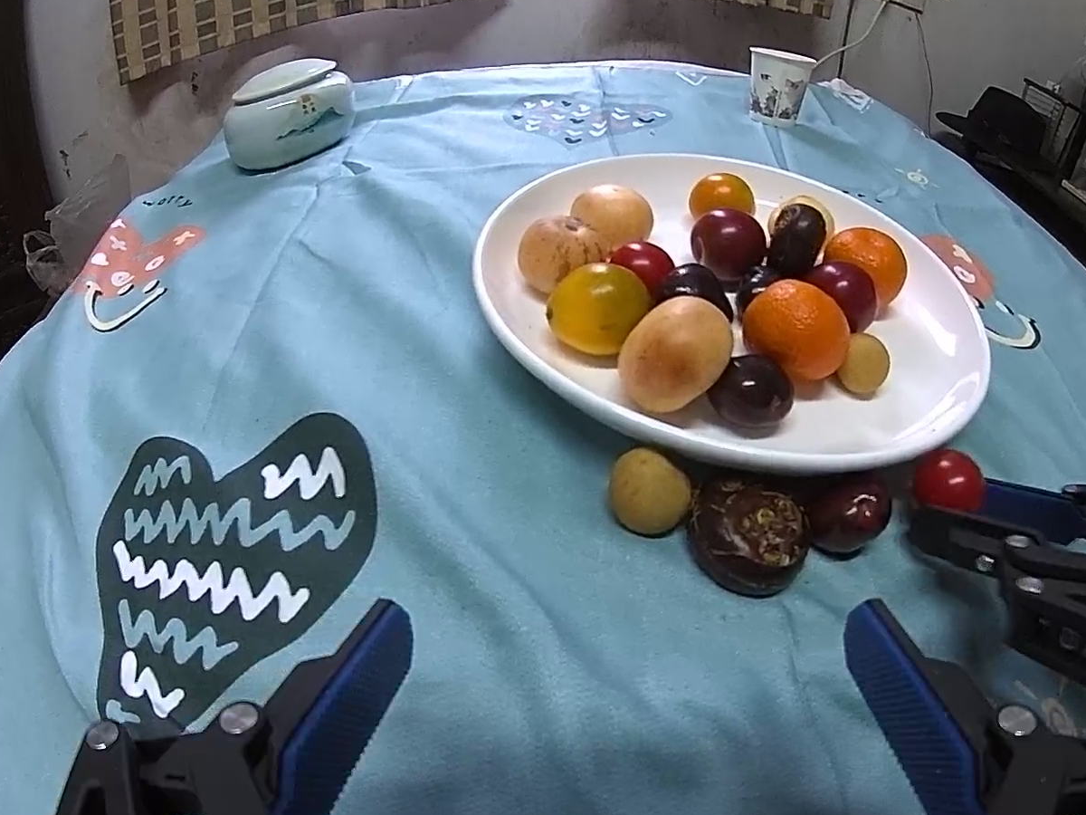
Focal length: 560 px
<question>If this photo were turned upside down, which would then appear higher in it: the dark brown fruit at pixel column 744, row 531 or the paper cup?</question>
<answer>the dark brown fruit</answer>
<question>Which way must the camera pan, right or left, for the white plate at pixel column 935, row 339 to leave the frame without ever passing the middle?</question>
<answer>left</answer>
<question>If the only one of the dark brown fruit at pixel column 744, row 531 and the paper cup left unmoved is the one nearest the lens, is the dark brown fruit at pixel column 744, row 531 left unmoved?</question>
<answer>yes</answer>
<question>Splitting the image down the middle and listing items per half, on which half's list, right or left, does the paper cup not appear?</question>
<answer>left</answer>
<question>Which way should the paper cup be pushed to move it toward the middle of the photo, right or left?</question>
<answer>left</answer>
